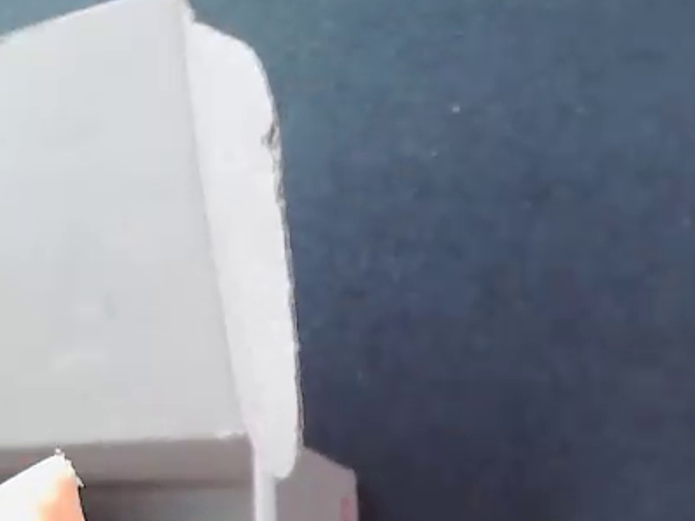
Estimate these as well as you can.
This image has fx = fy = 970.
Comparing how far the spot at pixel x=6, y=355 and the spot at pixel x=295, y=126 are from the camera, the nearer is the spot at pixel x=6, y=355.
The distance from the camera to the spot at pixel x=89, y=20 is 27 cm.
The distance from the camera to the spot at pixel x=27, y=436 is 27 cm.
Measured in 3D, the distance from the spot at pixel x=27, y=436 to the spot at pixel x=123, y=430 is 4 cm.
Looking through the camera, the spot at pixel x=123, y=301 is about 26 cm away.
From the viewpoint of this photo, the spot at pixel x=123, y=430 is 26 cm away.
